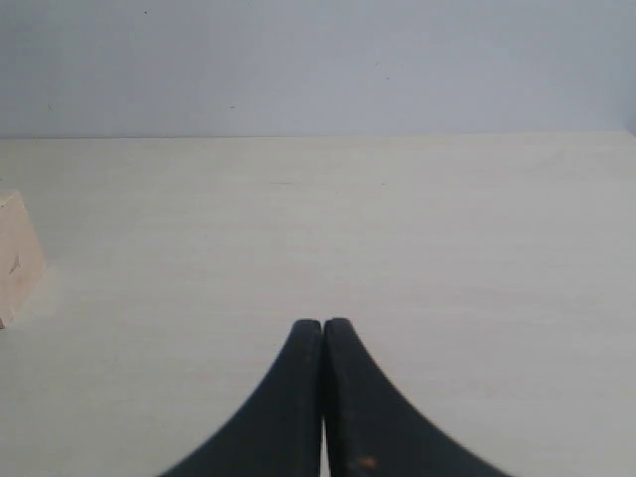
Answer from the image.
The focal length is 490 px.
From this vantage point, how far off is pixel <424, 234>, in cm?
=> about 47.5 centimetres
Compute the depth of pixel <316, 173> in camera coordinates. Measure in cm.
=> about 58.4 centimetres
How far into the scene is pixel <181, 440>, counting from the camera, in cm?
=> about 29.2 centimetres
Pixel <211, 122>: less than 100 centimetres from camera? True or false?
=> true
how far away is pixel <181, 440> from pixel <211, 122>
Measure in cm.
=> about 46.8 centimetres
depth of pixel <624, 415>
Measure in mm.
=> about 308 millimetres
